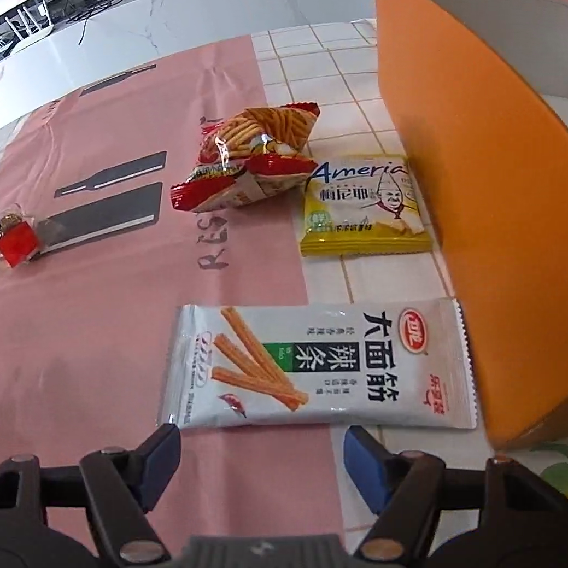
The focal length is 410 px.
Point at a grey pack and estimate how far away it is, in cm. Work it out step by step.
Pixel: (324, 366)
Edge pixels: (317, 304), (317, 423)
Apparent size = 423 - 304 = 119 px
Actual size ≈ 5.4 cm
Depth = focal length · actual size / apparent size = 410 · 5.4 / 119 = 18.6 cm
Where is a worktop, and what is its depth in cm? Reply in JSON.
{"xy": [62, 394], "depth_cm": 20.0}
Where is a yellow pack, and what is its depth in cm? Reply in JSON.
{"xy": [359, 208], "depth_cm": 20.1}
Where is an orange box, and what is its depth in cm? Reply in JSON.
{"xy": [515, 230], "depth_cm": 11.7}
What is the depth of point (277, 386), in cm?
17.1
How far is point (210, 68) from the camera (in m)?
0.350
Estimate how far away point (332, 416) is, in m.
0.165
